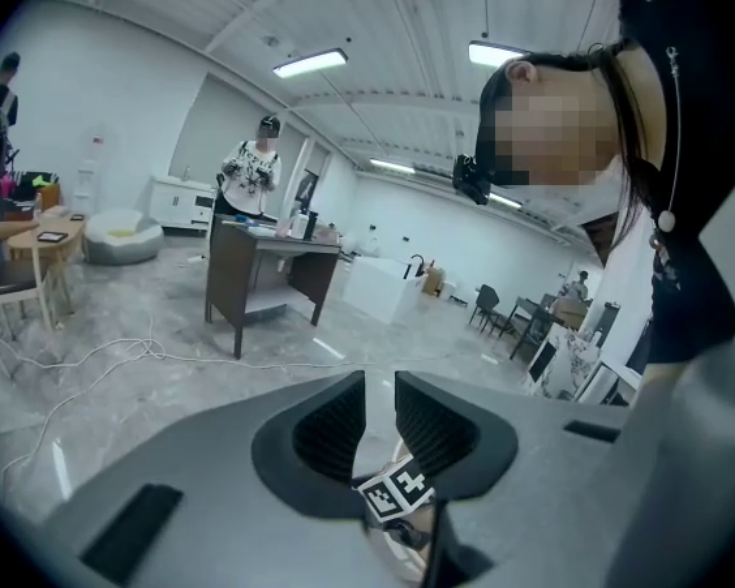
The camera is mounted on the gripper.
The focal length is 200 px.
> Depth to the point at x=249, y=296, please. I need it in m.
Roughly 1.271 metres.
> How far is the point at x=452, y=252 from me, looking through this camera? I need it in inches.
The point at x=452, y=252 sits about 173.4 inches away.
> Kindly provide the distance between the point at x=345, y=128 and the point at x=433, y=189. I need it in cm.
I get 243.8 centimetres.
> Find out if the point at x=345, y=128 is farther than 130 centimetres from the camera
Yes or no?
Yes.
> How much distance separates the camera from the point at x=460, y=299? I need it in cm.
It's 448.2 centimetres away.
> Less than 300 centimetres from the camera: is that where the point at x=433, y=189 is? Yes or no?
No.
